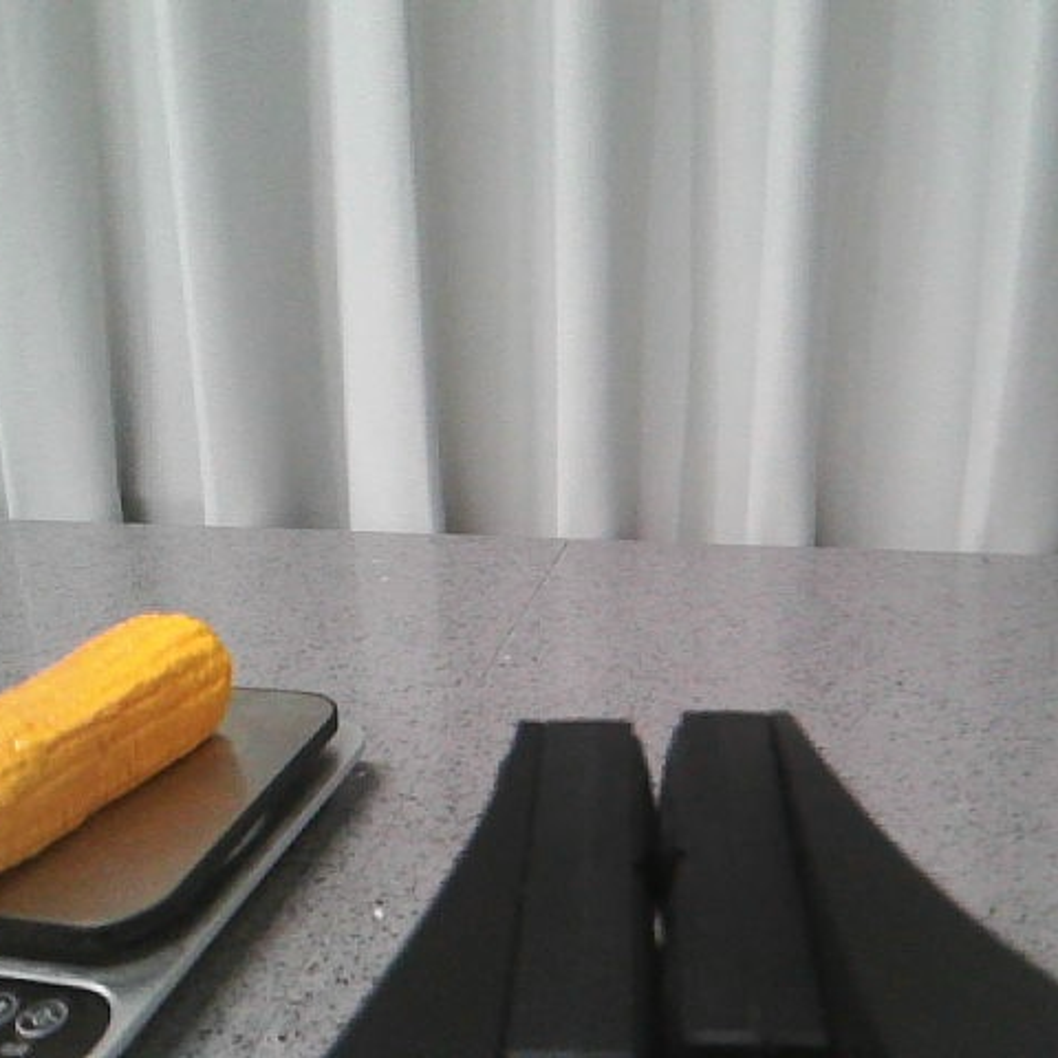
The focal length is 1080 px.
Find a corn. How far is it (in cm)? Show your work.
Pixel: (60, 743)
Edge pixels: (29, 682), (99, 807)
Span in the image = sqrt((99 - 29)^2 + (807 - 682)^2) = 143 px
Actual span: about 4.4 cm
Distance = focal length * actual span / span in the image = 1080 * 4.4 / 143 = 33.2 cm
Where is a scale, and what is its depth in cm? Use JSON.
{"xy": [56, 957], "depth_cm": 29.8}
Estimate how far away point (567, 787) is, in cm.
9.3
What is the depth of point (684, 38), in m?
0.69
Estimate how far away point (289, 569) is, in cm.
67.5
